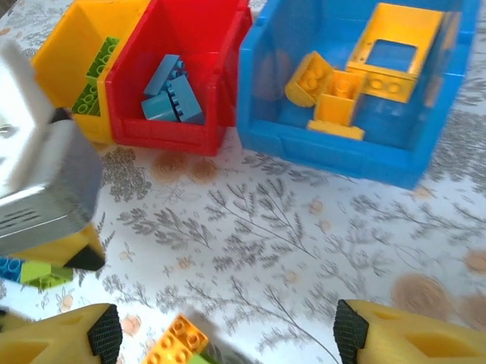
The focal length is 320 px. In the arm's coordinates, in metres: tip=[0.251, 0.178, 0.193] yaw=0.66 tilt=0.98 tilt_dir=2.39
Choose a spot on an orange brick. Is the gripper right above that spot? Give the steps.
Orange brick: at (167, 355)
Spot straight below the gripper: (281, 353)
Offset right in the image ~ -0.084 m
Offset up in the image ~ 0.001 m
Image right, in the arm's axes = (cos(yaw), sin(yaw)) = (cos(0.66), sin(0.66)) = (0.790, 0.613)
Image up, in the arm's axes = (-sin(yaw), cos(yaw)) = (-0.613, 0.790)
Move = offset right * image right + offset up * image up = -0.084 * (0.790, 0.613) + 0.001 * (-0.613, 0.790) = (-0.067, -0.051) m
Goal = tip + move = (0.251, 0.178) + (-0.067, -0.051) = (0.184, 0.127) m
Length of the move = sqrt((-0.067)**2 + (-0.051)**2) = 0.084 m
Lined up (within 0.02 m)? 0.084 >= 0.02, so no
